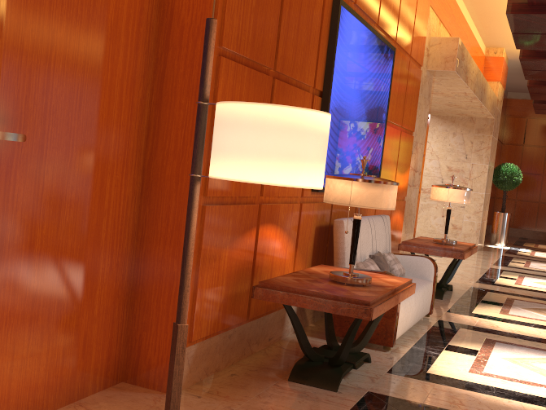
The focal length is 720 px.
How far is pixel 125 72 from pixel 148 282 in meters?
1.13

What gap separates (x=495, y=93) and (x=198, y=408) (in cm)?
1285

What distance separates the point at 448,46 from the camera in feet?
30.8

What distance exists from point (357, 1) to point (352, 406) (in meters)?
3.46

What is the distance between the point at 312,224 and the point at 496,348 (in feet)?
6.17

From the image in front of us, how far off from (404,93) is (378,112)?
1.37m

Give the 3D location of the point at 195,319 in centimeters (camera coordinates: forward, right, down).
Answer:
(393, -42, 62)

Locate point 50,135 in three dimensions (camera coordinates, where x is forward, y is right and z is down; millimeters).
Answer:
(3180, -993, -309)

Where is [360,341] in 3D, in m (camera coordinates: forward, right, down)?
(4.90, 0.59, 0.92)

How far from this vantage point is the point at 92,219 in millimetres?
3549

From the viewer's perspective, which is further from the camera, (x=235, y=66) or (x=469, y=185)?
(x=469, y=185)

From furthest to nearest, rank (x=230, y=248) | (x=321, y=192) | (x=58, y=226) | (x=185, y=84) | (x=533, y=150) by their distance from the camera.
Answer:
(x=533, y=150)
(x=321, y=192)
(x=230, y=248)
(x=185, y=84)
(x=58, y=226)

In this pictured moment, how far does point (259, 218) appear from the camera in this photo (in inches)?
182

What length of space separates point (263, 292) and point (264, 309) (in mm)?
703

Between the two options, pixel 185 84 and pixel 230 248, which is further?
pixel 230 248

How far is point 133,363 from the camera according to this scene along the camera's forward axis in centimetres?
397

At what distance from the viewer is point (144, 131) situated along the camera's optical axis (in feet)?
12.8

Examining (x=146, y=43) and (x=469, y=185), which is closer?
(x=146, y=43)

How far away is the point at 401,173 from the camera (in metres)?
8.59

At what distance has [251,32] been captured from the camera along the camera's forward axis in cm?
416

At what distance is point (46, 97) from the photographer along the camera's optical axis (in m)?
3.12

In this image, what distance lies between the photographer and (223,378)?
428 cm

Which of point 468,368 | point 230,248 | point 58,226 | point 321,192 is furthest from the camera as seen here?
point 321,192
